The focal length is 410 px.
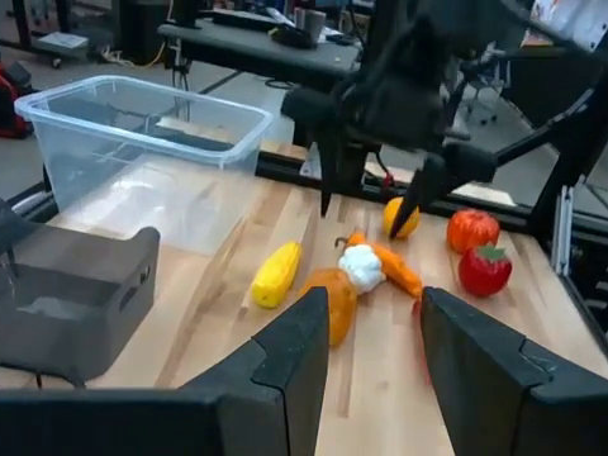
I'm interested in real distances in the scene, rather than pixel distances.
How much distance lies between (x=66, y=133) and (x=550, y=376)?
52.3 centimetres

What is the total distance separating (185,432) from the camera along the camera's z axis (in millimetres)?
37

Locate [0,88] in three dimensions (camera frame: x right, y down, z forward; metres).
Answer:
(-1.709, -0.793, 2.465)

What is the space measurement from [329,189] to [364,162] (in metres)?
0.36

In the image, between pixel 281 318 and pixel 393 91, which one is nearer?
pixel 281 318

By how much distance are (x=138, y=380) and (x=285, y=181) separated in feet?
1.45

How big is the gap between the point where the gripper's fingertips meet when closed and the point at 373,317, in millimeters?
388

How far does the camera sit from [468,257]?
536mm

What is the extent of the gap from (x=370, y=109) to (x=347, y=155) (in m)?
0.42

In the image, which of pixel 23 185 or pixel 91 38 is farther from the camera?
pixel 91 38

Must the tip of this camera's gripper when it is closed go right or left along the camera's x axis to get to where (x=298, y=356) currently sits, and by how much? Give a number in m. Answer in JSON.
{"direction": "left", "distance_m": 0.020}

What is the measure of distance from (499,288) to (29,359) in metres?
0.51

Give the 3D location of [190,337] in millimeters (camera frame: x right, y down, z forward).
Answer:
(-112, 110, 420)

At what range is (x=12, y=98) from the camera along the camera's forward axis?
2.49 metres

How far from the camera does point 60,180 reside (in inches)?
20.41

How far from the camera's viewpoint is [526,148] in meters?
0.64

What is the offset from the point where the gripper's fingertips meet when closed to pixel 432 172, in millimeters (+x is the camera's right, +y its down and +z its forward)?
(87, -66, 225)

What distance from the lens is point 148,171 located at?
1.559 ft

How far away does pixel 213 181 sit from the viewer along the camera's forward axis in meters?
0.47

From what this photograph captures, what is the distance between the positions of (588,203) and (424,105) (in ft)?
12.09

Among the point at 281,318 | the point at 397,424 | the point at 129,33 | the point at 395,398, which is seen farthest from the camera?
the point at 129,33

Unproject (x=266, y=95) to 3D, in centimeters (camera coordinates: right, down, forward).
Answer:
(-31.3, -113.8, 357.2)

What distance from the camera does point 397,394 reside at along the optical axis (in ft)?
1.29

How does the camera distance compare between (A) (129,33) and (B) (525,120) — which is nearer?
(A) (129,33)

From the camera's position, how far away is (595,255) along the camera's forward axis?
27.69 inches

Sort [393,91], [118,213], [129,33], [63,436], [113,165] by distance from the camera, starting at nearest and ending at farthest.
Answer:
[63,436] → [393,91] → [113,165] → [118,213] → [129,33]

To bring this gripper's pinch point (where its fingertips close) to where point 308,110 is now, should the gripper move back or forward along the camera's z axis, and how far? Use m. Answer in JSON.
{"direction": "forward", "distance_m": 0.225}
